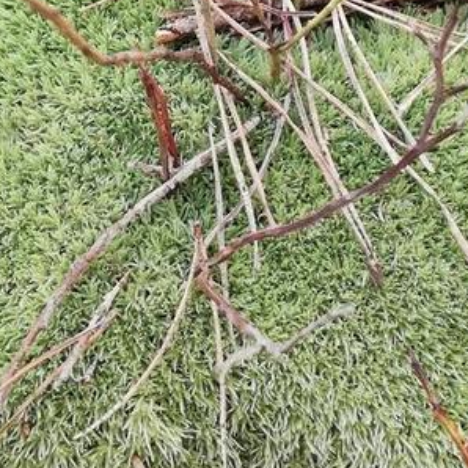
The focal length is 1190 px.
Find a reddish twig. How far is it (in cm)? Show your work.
Position in the image: (160, 123)
Endpoints: (145, 65), (170, 176)
Apparent span = sqrt((170 - 145)**2 + (176 - 65)**2) = 114 px
Actual span ~ 3.4 cm
Distance from the camera = focal length * actual span / apparent span = 1190 * 3.4 / 114 = 35.5 cm
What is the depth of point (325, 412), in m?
0.333
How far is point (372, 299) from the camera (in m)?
0.344
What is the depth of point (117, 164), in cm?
36.5
